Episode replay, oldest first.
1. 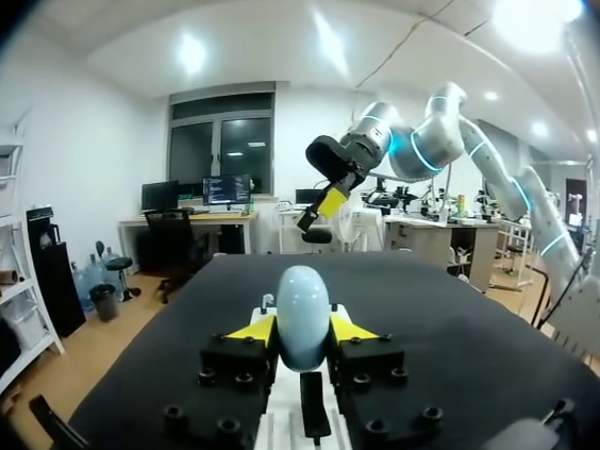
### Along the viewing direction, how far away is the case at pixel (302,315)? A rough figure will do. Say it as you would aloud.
Ninety millimetres

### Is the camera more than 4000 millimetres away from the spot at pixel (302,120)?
No

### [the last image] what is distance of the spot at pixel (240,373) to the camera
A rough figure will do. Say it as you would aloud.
Sixty-five millimetres

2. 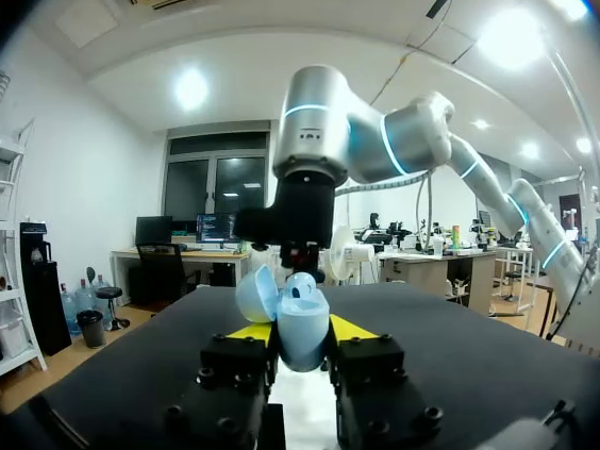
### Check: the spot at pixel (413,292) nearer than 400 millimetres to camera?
No

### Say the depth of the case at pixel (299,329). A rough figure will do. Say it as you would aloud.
One hundred three millimetres

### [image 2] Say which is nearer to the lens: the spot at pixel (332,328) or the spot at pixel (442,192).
The spot at pixel (332,328)

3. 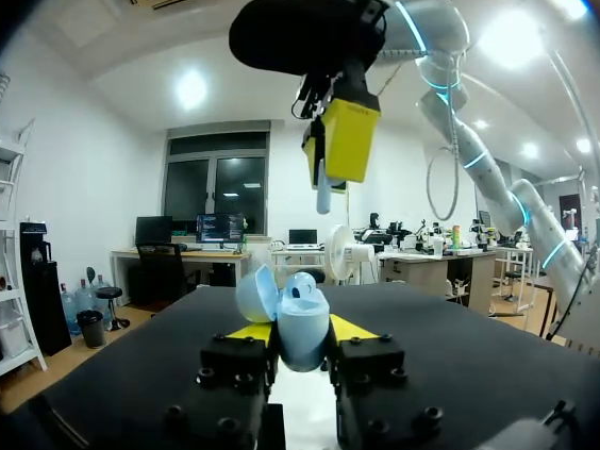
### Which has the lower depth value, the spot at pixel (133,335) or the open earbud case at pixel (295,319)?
The open earbud case at pixel (295,319)

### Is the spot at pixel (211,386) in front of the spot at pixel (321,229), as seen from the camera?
Yes

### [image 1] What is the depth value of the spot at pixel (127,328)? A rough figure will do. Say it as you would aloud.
One thousand one hundred eighty-five millimetres

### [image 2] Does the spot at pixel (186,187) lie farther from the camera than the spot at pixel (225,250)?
Yes

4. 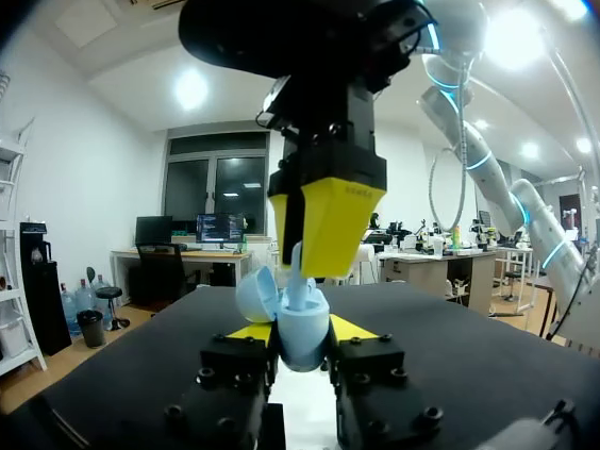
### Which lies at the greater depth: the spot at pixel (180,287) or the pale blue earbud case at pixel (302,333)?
The spot at pixel (180,287)

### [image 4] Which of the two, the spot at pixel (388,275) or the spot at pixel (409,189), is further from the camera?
The spot at pixel (409,189)

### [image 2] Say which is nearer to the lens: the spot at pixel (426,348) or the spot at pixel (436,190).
The spot at pixel (426,348)

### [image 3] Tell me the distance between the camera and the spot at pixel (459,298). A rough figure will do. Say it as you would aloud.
One thousand four hundred three millimetres

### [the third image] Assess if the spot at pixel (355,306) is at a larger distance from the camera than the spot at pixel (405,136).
No

